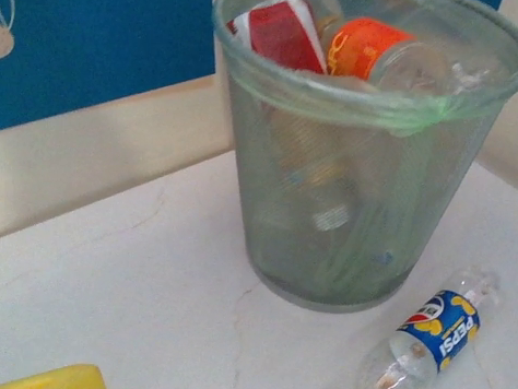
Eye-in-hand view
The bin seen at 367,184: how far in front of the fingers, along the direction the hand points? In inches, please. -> 9.2 inches.
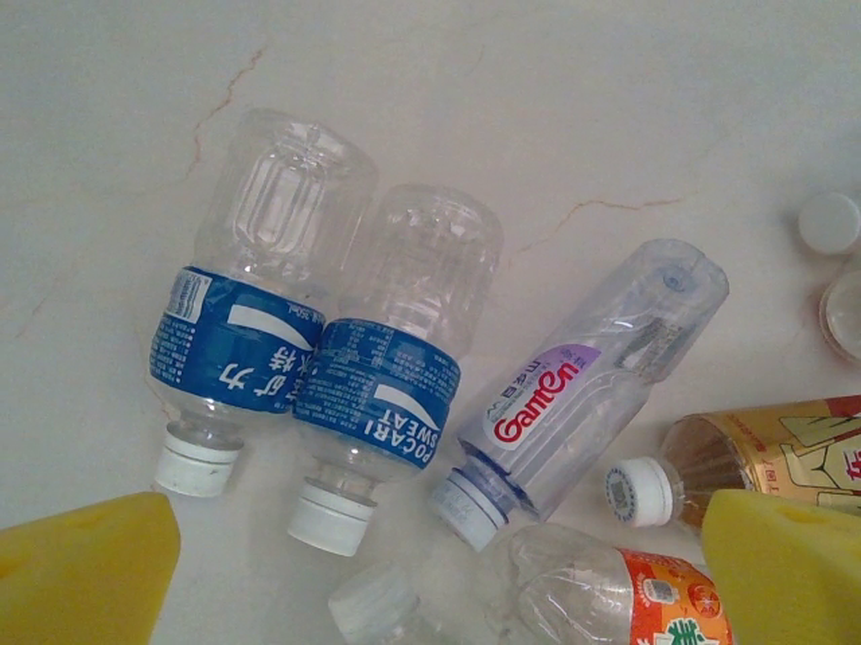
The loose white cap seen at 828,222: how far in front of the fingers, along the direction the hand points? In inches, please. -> 9.2 inches.
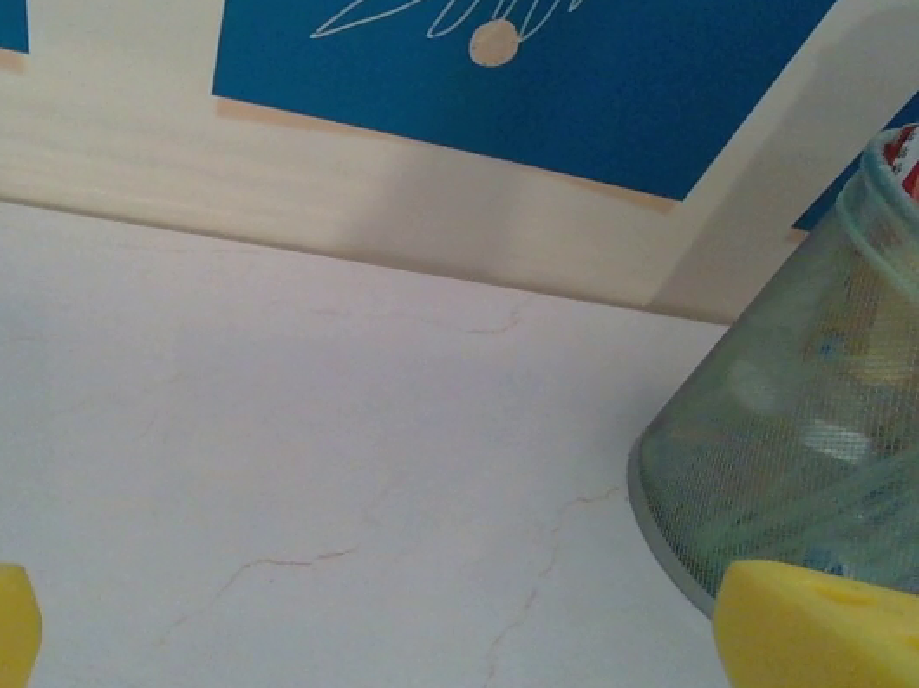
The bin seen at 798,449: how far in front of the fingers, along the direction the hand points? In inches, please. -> 9.6 inches.
